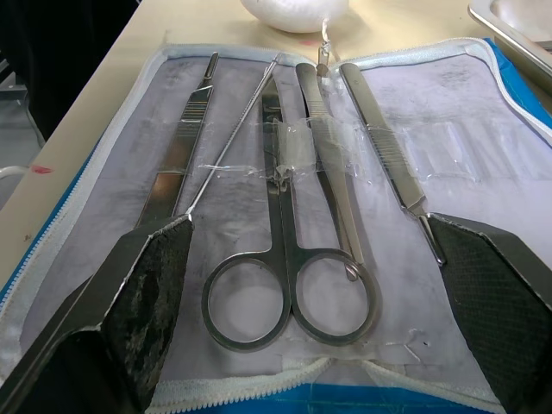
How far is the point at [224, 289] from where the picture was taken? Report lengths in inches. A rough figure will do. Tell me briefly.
Around 4 inches.

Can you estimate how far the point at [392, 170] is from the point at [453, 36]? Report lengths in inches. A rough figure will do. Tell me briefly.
Estimated: 5 inches.

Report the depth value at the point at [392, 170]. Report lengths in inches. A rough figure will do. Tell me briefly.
5 inches or so.

